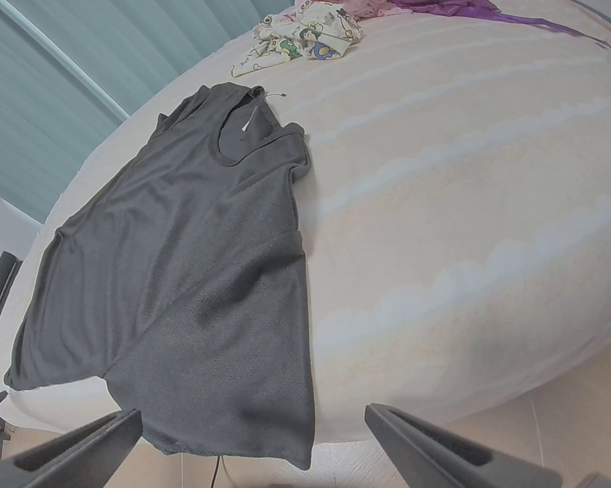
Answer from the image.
1. Work out how far the surface at <352, 330> is from the surface at <83, 467>. Give it in inches. Format: JSON
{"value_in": 4.6}
2. What's the camera depth reading for the surface at <89, 91>, in inches? Format: JSON
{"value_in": 44.0}
3. Taking 7.7 inches as the threshold, is the surface at <108, 202> beyond it from the camera? Format: JSON
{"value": true}
